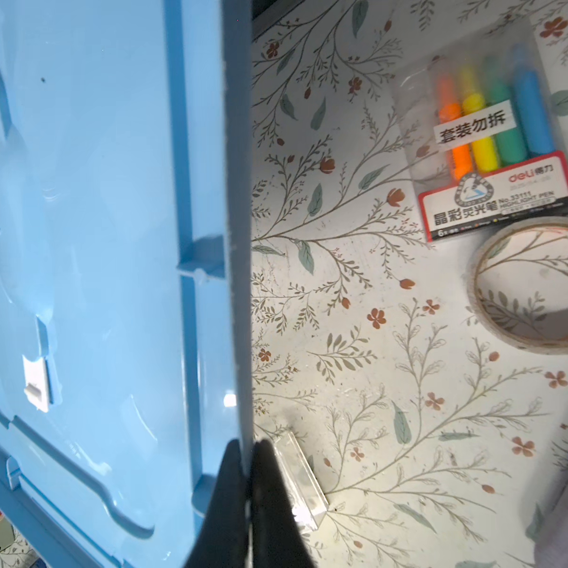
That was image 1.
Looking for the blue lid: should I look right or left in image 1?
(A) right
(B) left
B
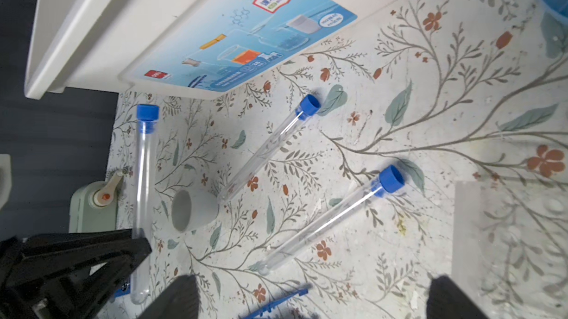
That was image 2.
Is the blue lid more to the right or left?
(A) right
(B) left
B
